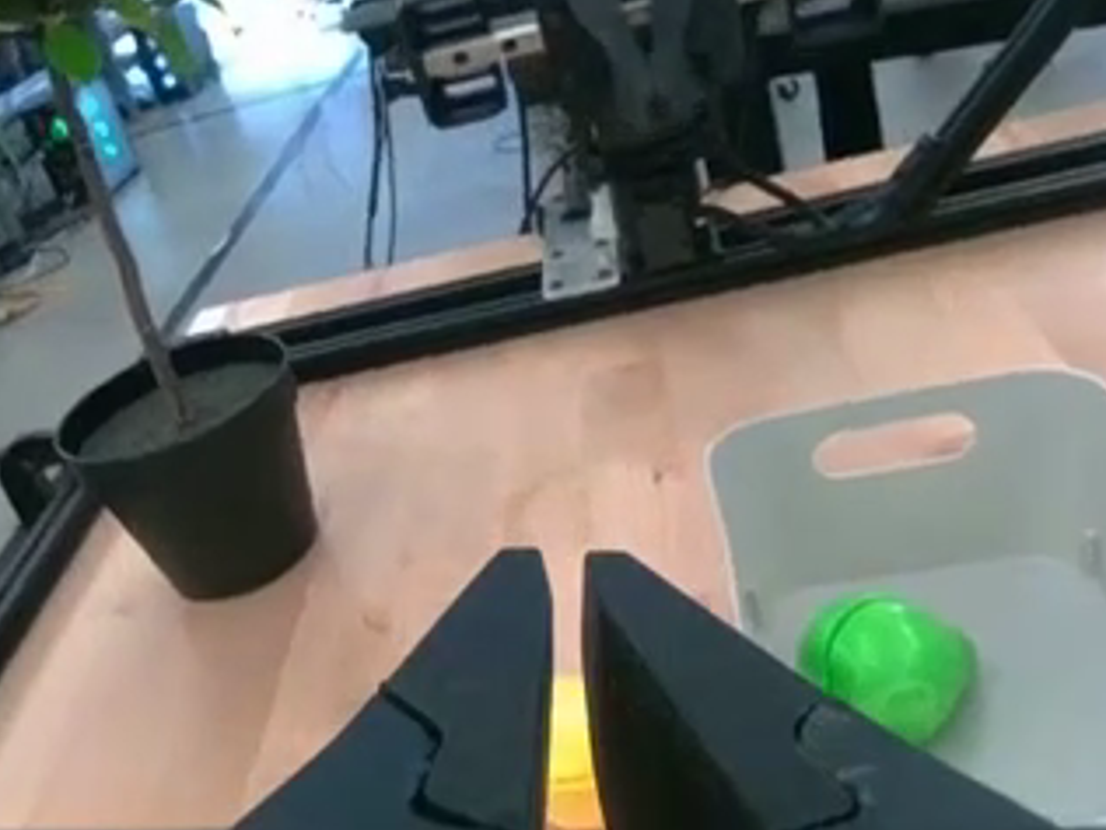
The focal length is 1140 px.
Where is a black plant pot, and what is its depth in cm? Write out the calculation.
Pixel: (204, 488)
Opposite edges: (130, 530), (296, 389)
Apparent size = √((296 - 130)² + (530 - 389)²) = 218 px
Actual size ≈ 10.2 cm
Depth = focal length × actual size / apparent size = 1140 × 10.2 / 218 = 53.3 cm
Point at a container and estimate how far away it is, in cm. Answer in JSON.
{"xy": [985, 502], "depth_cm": 42.9}
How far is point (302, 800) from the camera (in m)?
0.061
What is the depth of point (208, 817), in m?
0.440
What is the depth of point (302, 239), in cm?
366.7
